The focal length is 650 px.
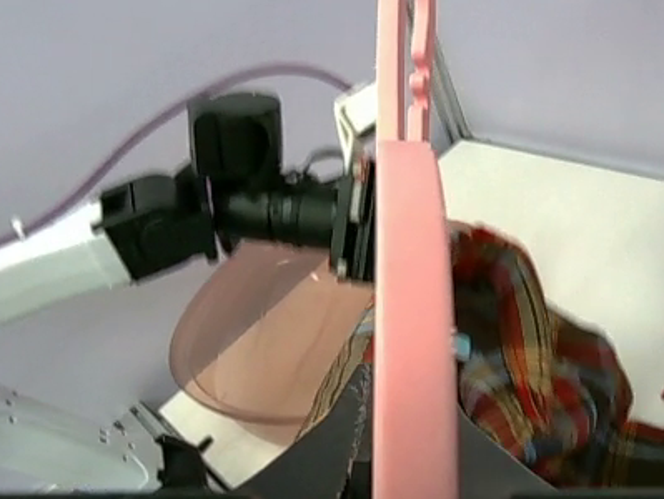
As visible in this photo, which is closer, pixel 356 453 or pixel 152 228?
pixel 356 453

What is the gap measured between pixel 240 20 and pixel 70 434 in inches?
23.38

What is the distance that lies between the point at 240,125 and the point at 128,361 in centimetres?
58.9

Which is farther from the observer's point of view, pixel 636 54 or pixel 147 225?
pixel 636 54

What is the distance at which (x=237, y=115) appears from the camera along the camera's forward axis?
498 millimetres

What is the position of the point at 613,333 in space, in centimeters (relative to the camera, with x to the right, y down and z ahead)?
(33.7, 10.0, 74.7)

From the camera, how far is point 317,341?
94.8 centimetres

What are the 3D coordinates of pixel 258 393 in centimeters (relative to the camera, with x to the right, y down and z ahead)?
(-10.1, 20.1, 91.2)

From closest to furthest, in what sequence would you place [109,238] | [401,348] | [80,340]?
[401,348] < [109,238] < [80,340]

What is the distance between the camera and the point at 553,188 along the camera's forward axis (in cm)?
100.4

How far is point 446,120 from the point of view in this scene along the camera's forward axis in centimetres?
120.9

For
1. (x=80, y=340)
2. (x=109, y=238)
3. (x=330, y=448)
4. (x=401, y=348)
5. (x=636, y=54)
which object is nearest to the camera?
(x=401, y=348)

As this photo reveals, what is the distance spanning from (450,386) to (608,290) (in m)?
0.805

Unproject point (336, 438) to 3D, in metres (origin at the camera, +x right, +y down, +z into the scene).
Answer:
(0.001, 0.029, 0.099)

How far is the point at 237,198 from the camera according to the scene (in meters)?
0.539

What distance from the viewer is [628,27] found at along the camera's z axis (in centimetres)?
83.0

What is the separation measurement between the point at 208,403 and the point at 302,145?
448 millimetres

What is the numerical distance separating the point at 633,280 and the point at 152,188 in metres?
0.592

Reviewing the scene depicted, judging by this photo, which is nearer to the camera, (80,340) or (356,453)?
(356,453)

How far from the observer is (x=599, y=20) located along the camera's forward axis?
2.804 ft

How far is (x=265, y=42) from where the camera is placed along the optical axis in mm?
966

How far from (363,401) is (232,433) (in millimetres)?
809

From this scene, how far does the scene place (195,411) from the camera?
3.108ft
